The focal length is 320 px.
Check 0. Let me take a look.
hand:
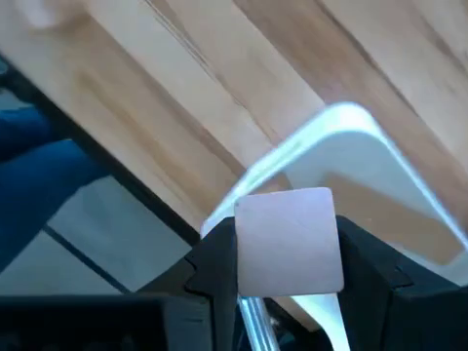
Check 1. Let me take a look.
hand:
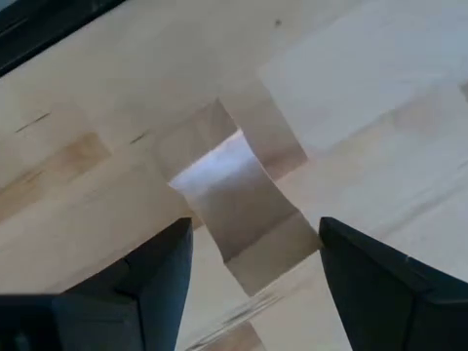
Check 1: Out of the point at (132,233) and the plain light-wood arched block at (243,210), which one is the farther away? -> The point at (132,233).
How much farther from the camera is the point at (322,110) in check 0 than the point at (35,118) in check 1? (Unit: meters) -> 0.111 m.
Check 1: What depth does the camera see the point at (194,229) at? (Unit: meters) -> 0.130 m.
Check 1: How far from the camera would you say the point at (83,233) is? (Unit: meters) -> 0.128 m.
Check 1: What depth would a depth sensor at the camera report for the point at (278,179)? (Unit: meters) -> 0.131 m.
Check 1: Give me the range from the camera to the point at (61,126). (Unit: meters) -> 0.127 m.
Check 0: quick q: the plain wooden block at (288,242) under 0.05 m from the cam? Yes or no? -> No.
